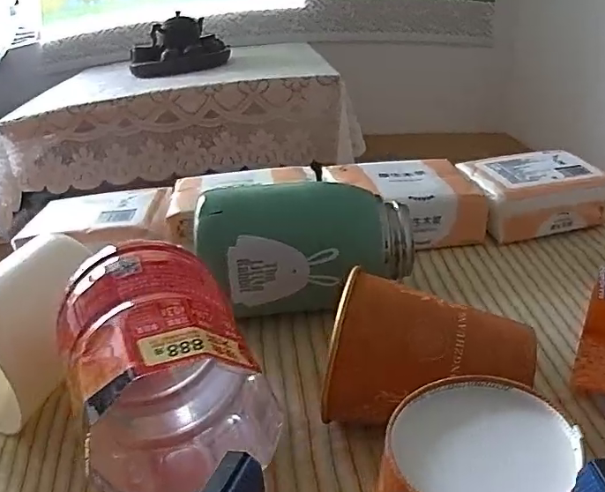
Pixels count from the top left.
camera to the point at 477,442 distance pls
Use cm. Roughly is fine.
The camera is 13 cm from the point at 477,442.
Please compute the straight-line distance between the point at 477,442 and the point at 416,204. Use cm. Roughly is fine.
Just about 27 cm.
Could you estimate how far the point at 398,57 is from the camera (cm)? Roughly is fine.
About 170 cm from the camera.
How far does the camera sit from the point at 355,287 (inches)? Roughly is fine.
I'd estimate 9 in.
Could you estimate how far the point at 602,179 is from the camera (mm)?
Its depth is about 394 mm.
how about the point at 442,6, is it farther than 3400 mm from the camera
No.
